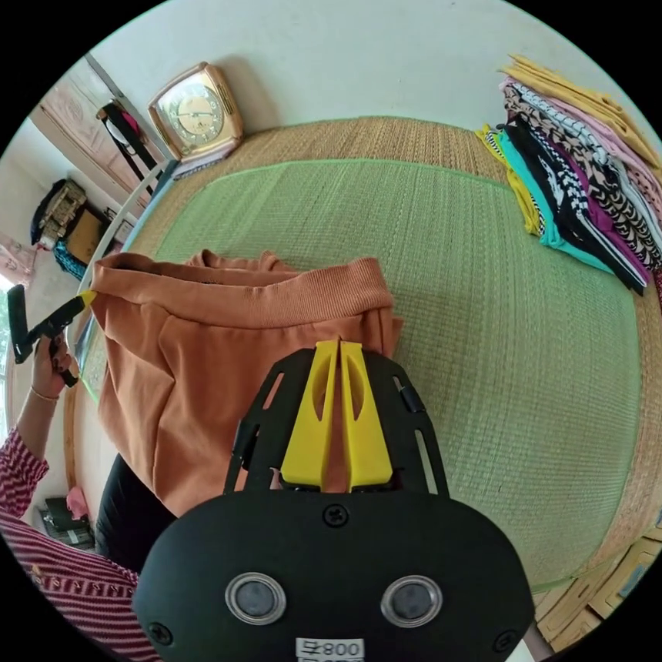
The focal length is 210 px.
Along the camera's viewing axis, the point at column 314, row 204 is 0.339 m out.
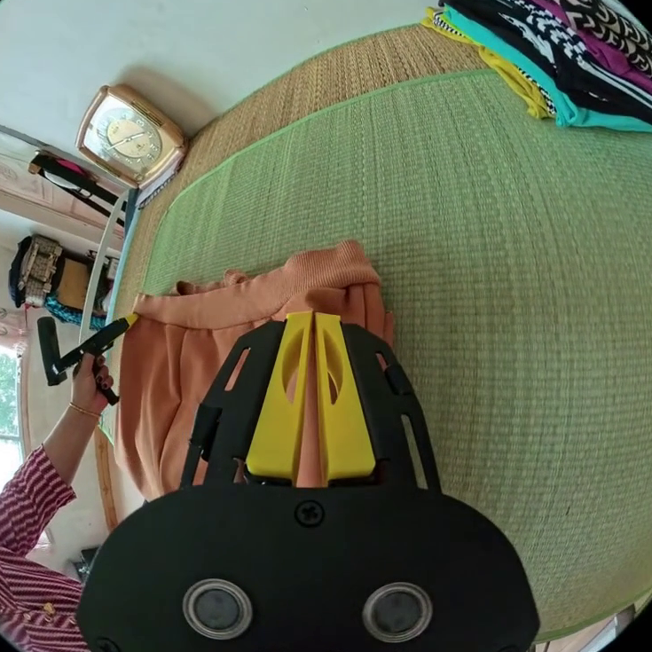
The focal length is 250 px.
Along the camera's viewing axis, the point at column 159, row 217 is 0.546 m out.
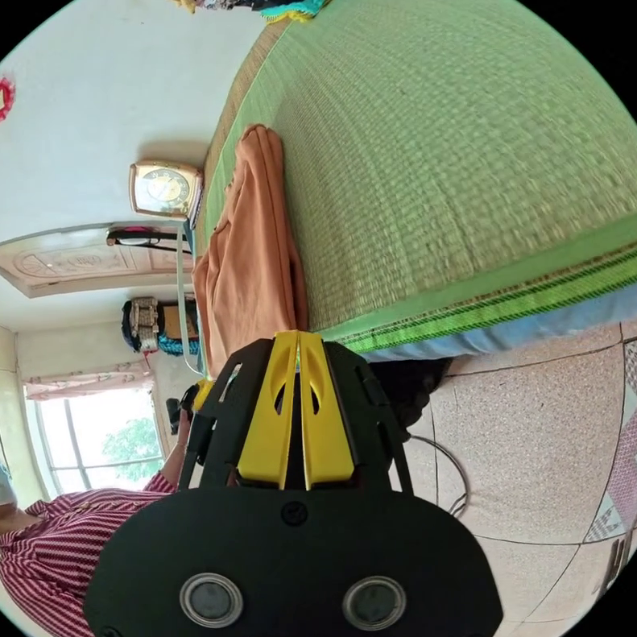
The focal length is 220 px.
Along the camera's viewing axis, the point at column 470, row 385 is 0.546 m out.
